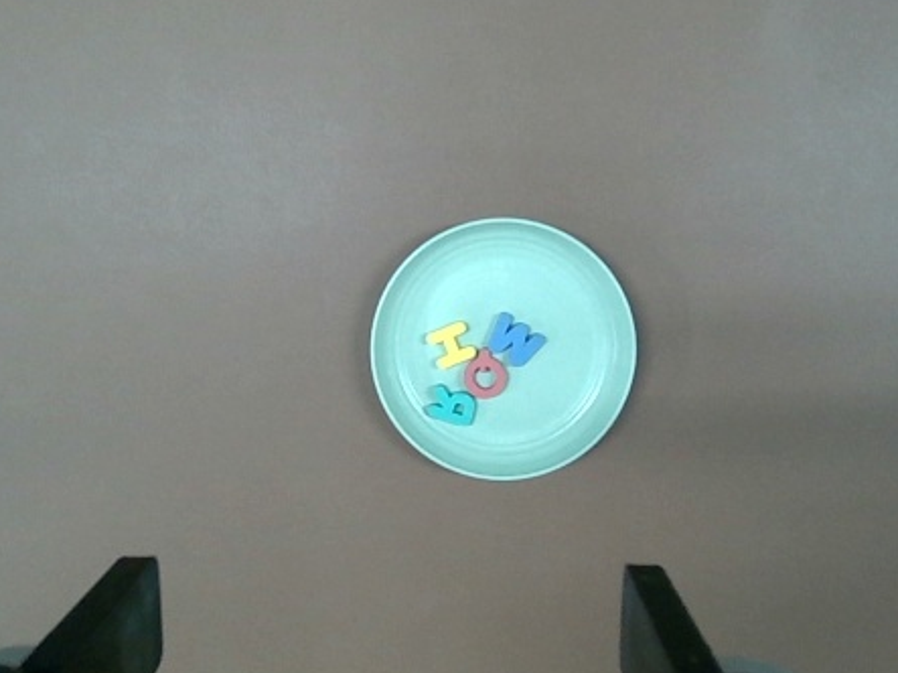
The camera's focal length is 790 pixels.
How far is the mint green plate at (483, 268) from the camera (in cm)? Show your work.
Real span ≈ 19.9 cm
Edges: (371, 349), (635, 349)
Span in the image = 635 - 371 = 264 px
Depth = focal length × real span / span in the image = 790 × 19.9 / 264 = 59.5 cm
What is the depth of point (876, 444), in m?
0.612
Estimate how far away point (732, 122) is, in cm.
59.4
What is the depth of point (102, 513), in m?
0.644
